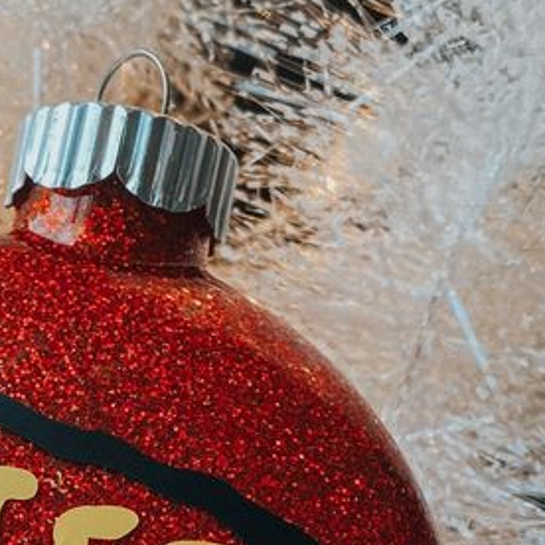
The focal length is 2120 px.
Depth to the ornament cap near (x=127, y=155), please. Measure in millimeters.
215mm.
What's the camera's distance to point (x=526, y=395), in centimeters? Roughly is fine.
26cm.
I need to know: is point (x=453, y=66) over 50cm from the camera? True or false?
False.
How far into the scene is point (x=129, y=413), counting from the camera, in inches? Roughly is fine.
8in.
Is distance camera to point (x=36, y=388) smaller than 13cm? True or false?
False.
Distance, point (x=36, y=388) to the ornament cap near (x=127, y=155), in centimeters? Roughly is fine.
3cm.
